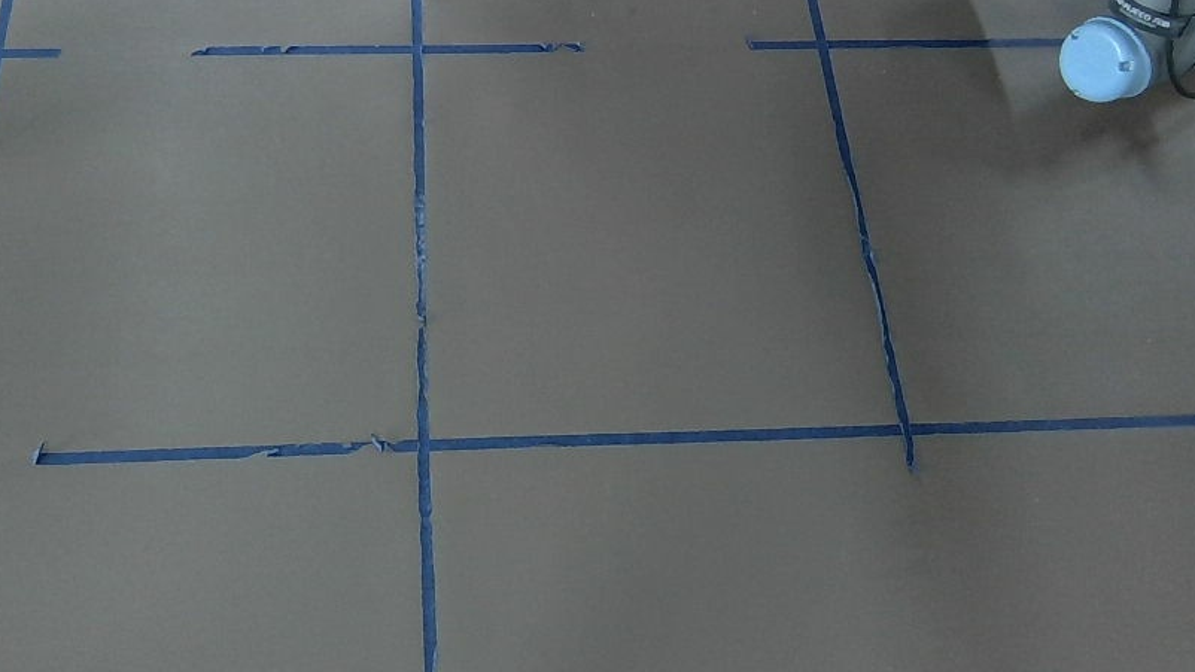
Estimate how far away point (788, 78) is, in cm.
100.7
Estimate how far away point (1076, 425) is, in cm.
87.2
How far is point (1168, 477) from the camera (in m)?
0.850
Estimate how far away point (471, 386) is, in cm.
85.7
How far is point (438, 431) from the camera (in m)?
0.840
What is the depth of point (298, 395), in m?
0.850
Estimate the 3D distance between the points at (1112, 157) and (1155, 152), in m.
0.044
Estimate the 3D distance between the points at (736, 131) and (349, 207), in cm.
37.0
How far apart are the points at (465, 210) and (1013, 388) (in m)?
0.496
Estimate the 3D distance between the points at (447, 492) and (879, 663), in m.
0.352
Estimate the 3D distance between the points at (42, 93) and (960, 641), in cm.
91.5
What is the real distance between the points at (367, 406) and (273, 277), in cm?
14.3
